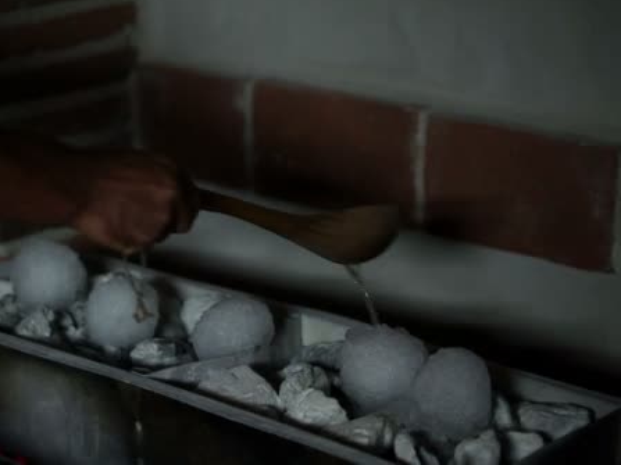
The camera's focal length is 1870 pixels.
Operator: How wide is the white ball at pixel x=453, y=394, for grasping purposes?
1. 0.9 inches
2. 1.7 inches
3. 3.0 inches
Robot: 3. 3.0 inches
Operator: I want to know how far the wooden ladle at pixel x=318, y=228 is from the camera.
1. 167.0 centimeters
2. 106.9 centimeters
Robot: 1. 167.0 centimeters
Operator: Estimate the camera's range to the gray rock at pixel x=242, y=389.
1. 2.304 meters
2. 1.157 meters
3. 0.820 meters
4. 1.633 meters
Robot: 4. 1.633 meters
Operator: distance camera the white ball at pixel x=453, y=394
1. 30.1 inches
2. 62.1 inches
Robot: 2. 62.1 inches
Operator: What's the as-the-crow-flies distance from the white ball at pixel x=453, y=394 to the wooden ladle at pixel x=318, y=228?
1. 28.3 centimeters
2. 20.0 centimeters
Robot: 2. 20.0 centimeters
